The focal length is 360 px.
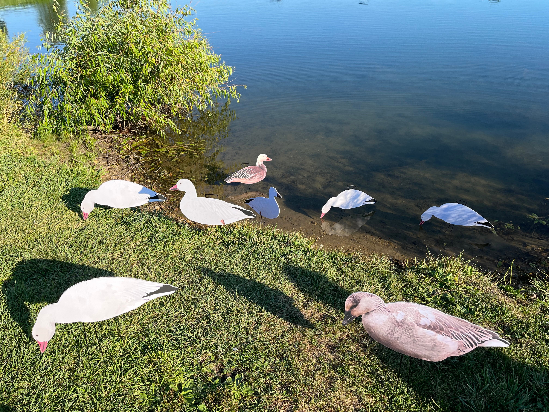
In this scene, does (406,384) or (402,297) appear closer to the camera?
(406,384)

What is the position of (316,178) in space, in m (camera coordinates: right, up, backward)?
(0.89, 0.60, -7.60)

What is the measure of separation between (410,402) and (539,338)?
1.58m

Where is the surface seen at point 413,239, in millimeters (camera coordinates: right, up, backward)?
(2299, -558, -5906)

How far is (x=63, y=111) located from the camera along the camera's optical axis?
769cm

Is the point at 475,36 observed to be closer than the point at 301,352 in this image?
No

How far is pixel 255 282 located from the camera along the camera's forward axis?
430 centimetres

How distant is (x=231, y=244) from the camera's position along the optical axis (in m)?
4.99

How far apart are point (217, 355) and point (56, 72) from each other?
6871 millimetres

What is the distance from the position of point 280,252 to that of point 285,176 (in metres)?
3.08

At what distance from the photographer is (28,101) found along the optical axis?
779 cm

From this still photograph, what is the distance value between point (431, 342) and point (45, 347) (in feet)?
11.0

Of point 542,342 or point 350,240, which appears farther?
point 350,240

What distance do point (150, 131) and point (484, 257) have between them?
8.02m

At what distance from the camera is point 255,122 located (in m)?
9.96

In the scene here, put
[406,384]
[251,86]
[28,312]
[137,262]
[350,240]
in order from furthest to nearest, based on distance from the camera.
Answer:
[251,86]
[350,240]
[137,262]
[28,312]
[406,384]

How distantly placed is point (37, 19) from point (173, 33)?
60.7 feet

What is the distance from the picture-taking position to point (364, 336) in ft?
11.9

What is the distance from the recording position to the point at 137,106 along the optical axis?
7.98 meters

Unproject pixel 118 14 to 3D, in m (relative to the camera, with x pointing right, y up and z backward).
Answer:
(-3.37, 4.13, -7.70)

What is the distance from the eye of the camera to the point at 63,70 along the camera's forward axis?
7.21 m

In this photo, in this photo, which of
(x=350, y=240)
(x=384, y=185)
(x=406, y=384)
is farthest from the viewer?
(x=384, y=185)

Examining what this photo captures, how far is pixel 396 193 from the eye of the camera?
279 inches
